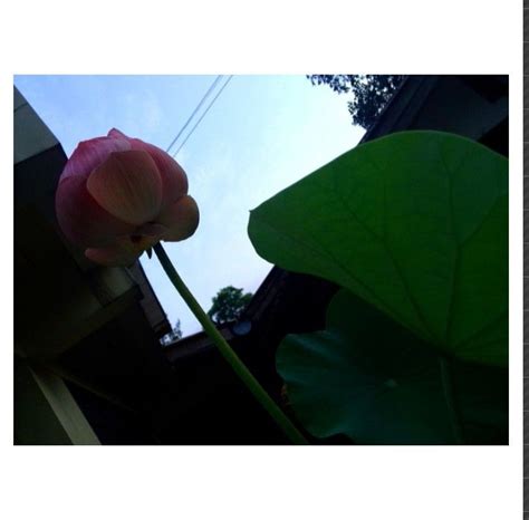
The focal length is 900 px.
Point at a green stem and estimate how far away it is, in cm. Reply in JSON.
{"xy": [229, 350], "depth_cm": 87.1}
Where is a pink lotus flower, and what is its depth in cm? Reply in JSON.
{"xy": [123, 199], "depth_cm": 89.4}
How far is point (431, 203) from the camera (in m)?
1.05
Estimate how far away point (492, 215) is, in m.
1.01
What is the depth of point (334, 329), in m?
1.19
